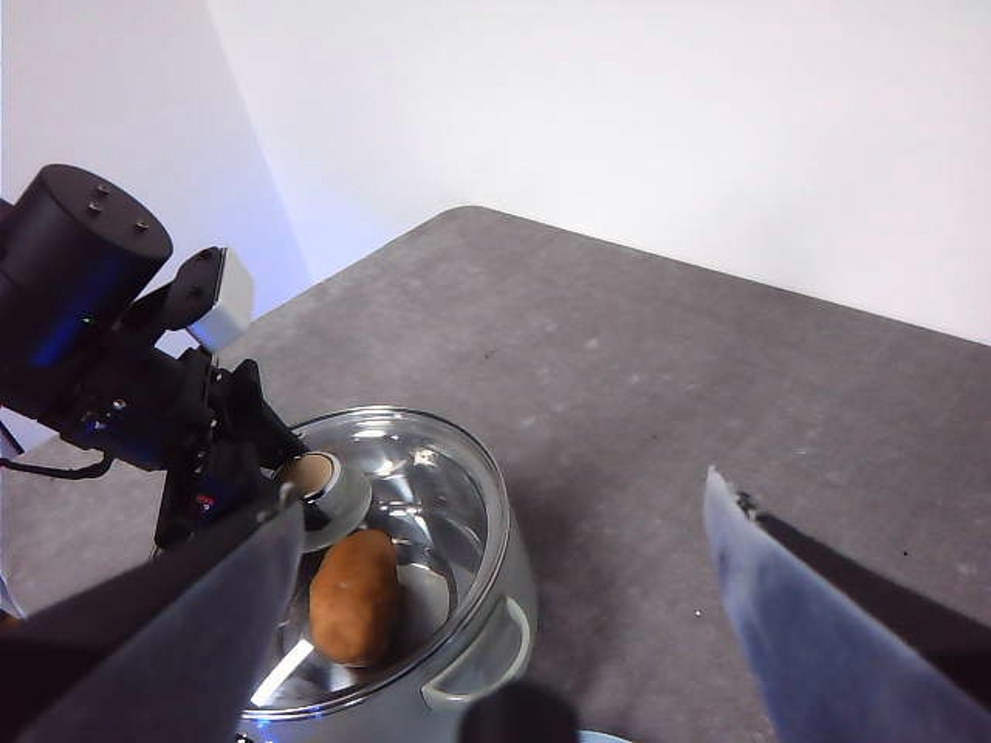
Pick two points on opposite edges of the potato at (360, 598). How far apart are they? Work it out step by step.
Real size ≈ 5.8 cm
Edge pixels: (310, 598), (398, 598)
Size in pixels = 398 − 310 = 88 px
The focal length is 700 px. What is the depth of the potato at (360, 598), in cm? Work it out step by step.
Distance = focal length × real size ÷ size in pixels = 700 × 5.8 ÷ 88 = 46.1 cm
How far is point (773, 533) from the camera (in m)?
0.110
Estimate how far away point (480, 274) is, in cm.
95.7
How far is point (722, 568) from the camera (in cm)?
12.4
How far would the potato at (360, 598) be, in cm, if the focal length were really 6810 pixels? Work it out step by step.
Distance = focal length × real size ÷ size in pixels = 6810 × 5.8 ÷ 88 = 448.8 cm
